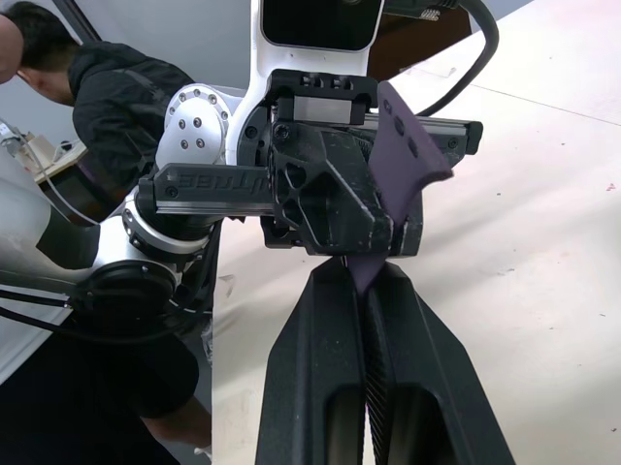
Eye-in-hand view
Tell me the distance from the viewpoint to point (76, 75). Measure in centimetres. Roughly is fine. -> 95cm
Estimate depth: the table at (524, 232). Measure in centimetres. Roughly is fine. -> 27cm
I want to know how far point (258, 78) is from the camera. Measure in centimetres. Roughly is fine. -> 15cm
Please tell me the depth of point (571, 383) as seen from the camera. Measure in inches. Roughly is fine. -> 7in
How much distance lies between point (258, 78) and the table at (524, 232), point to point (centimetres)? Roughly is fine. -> 22cm
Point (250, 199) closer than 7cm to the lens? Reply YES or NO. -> NO
